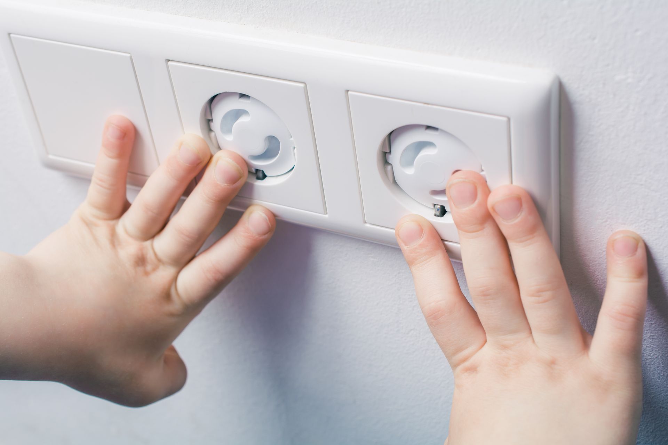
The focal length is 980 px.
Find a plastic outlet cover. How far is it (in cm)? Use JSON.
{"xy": [272, 121], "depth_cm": 35.1}
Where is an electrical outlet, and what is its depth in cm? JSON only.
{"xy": [422, 156], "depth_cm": 33.1}
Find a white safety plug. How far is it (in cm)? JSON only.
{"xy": [427, 163], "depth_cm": 33.1}
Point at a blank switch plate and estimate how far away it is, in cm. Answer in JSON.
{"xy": [81, 101], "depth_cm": 38.2}
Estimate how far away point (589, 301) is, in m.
0.352
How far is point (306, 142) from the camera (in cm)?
34.8
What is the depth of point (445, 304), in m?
0.349
